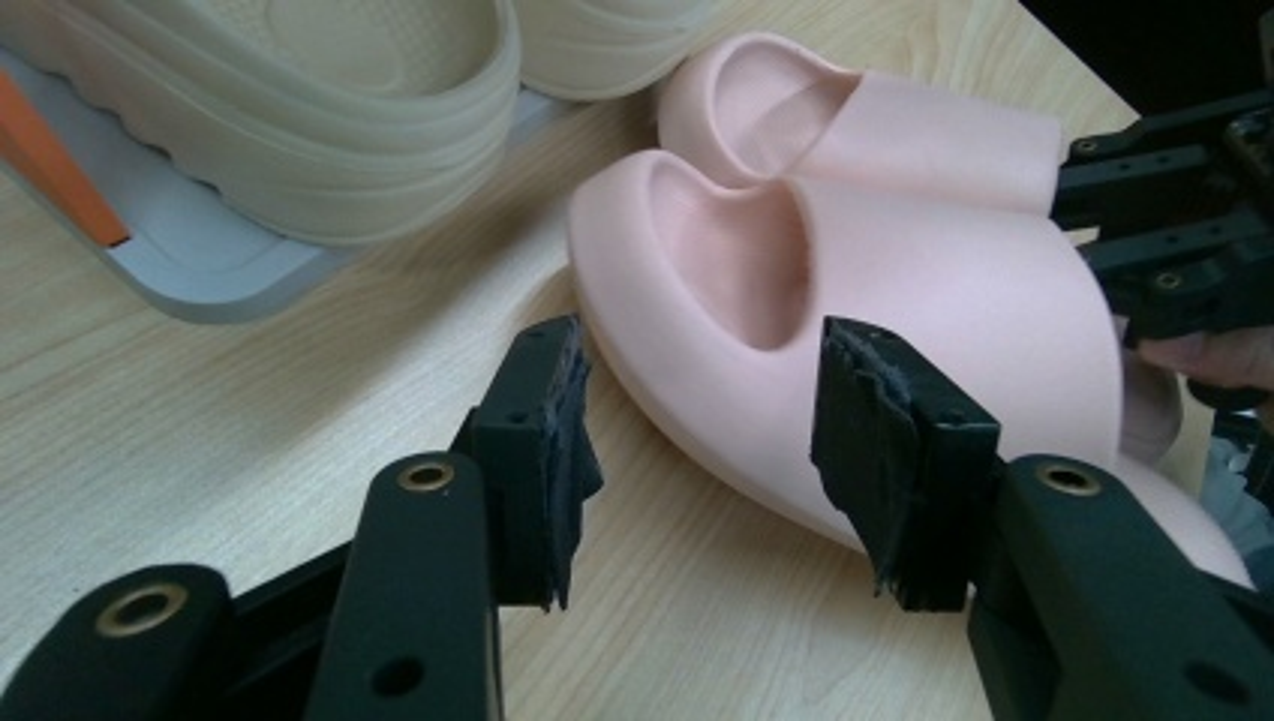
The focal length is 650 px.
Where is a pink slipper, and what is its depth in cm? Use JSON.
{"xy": [767, 112], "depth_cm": 25.9}
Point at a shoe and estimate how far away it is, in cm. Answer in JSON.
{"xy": [602, 46], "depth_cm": 21.5}
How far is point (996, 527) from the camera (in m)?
0.074
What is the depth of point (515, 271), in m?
0.217
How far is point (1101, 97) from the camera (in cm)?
44.2
